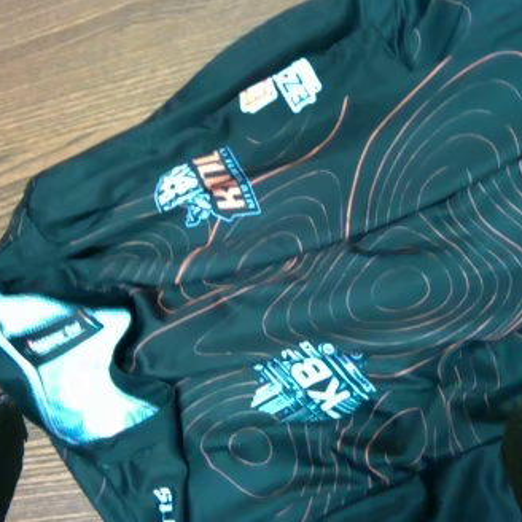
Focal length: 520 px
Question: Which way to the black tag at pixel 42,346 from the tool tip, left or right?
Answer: left

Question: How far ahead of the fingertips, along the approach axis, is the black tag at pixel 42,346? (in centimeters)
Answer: 19.9 cm

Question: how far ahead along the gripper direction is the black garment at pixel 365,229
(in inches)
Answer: 8.6 in

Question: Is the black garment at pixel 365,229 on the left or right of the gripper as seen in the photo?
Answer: right

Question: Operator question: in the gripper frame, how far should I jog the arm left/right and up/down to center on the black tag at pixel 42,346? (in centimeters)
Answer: 14.4 cm to the left and 13.3 cm down

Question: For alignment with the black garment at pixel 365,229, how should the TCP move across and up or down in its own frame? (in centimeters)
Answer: 6.2 cm to the right and 5.9 cm down

